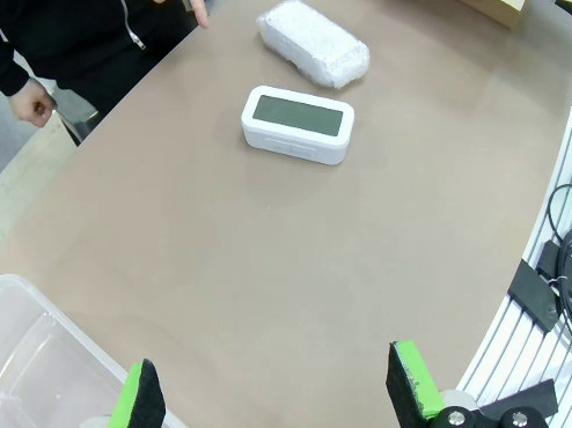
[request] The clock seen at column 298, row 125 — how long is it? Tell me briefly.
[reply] The physical length of the clock seen at column 298, row 125 comes to roughly 13.6 cm.
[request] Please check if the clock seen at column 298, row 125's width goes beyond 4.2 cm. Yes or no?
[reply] yes
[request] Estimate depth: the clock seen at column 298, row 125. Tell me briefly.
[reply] Measured from the camera, the clock seen at column 298, row 125 is 49.5 cm away.
